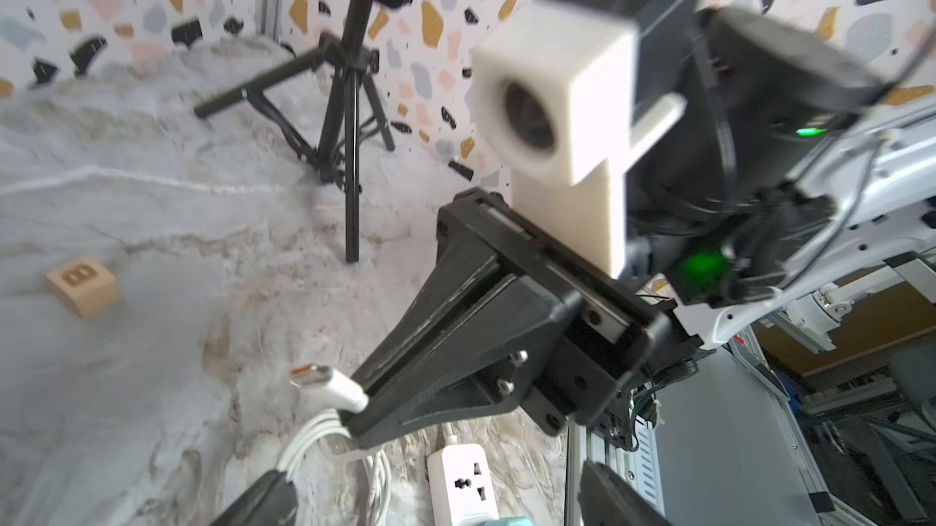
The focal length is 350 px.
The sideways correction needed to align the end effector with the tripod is 0.098 metres left.
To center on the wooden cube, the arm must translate left.
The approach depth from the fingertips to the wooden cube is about 0.175 metres.
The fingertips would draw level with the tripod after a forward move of 0.379 metres.
